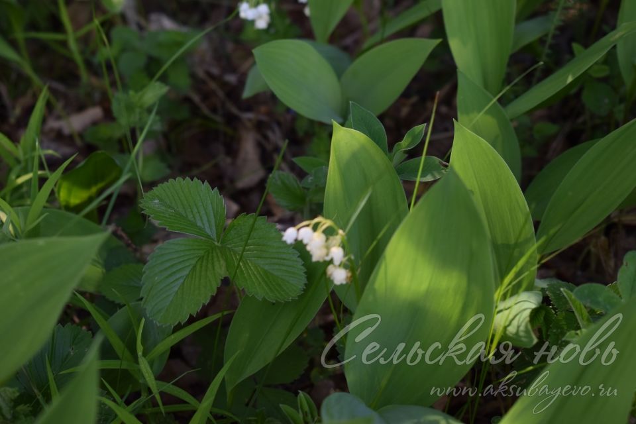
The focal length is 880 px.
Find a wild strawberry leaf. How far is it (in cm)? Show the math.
Position in the image: (187, 207)
Opposite edges: (144, 196), (224, 218)
Apparent size = sqrt((224 - 144)^2 + (218 - 196)^2) = 83 px
Actual size: about 5.5 cm
Depth = focal length * actual size / apparent size = 880 * 5.5 / 83 = 58.3 cm
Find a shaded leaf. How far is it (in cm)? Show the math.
Position in the image: (384, 73)
Opposite edges: (348, 99), (437, 40)
Apparent size = sqrt((437 - 348)^2 + (99 - 40)^2) = 107 px
Actual size: about 8.6 cm
Depth = focal length * actual size / apparent size = 880 * 8.6 / 107 = 70.7 cm
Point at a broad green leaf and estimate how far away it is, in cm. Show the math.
Position in the image: (423, 301)
Opposite edges: (381, 407), (466, 190)
Apparent size = sqrt((466 - 381)^2 + (407 - 190)^2) = 233 px
Actual size: about 13.2 cm
Depth = focal length * actual size / apparent size = 880 * 13.2 / 233 = 49.9 cm
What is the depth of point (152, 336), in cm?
57.9
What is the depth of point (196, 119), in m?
0.90
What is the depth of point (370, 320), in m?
0.51
